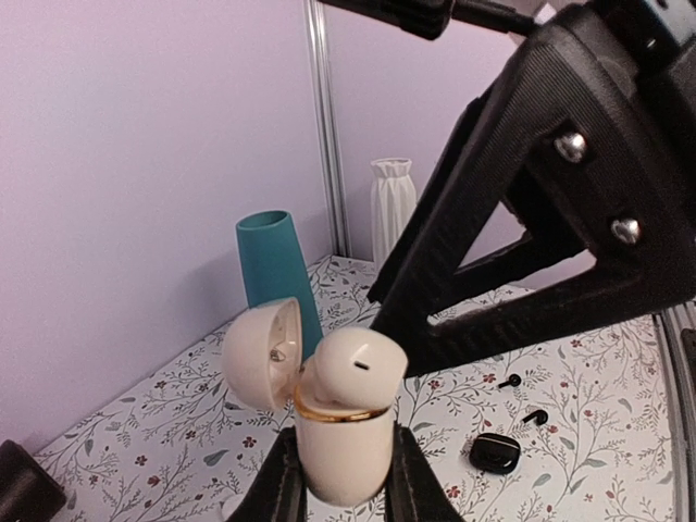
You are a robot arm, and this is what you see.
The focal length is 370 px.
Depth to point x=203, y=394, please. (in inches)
19 inches.
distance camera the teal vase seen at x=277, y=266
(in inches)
18 inches.
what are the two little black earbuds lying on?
a white floral-patterned surface
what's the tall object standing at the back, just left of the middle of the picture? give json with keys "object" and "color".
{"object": "vase", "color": "teal"}
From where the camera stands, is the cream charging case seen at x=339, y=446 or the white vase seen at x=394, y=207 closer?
The cream charging case.
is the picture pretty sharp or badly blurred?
pretty sharp
